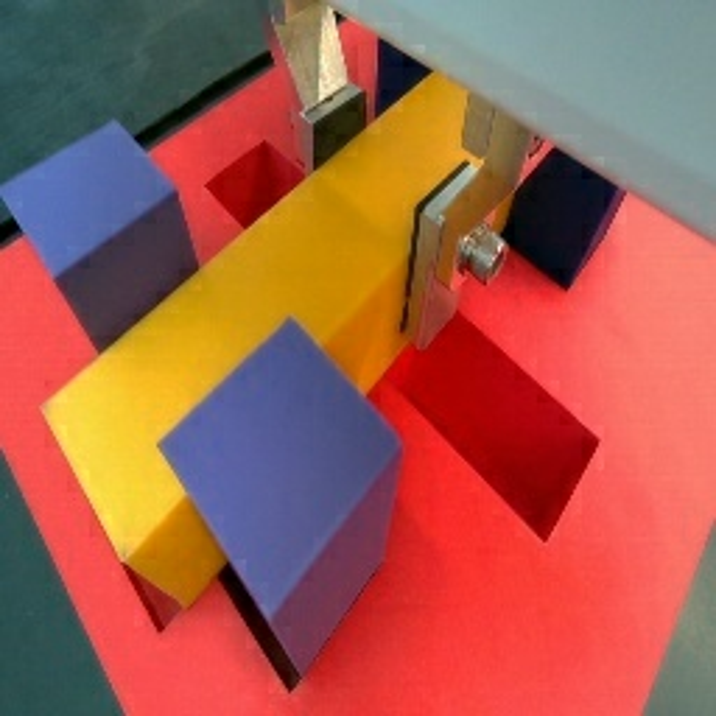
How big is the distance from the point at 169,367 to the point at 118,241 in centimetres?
2.5

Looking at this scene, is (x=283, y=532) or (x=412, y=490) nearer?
(x=283, y=532)

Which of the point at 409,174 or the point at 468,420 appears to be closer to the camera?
the point at 409,174

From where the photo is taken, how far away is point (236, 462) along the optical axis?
2.88 inches

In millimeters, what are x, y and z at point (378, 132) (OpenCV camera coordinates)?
(9, -55, 139)

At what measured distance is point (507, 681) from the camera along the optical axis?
107mm

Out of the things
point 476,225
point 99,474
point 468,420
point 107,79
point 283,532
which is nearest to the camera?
point 283,532

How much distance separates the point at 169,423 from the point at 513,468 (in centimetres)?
13.3

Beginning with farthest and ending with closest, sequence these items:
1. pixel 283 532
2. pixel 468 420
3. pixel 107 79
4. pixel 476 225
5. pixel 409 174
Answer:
pixel 107 79 > pixel 468 420 > pixel 409 174 > pixel 476 225 > pixel 283 532

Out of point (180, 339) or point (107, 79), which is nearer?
point (180, 339)

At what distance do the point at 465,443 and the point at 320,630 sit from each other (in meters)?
0.110

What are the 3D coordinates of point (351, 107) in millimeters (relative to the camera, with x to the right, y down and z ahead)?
(0, -57, 132)

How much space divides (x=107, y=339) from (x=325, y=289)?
5.6 centimetres

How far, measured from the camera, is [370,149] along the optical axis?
135mm

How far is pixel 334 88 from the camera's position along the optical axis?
132 mm

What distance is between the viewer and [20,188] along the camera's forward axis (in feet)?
0.340

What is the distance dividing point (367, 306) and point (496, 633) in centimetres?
7.1

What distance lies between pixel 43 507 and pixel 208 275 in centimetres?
7.2

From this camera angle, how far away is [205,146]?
0.198 meters

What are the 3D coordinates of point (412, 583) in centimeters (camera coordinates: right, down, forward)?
(1.7, 4.5, 11.8)

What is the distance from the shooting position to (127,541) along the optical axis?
0.270 feet

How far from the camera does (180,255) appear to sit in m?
0.115

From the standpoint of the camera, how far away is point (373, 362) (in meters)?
0.129
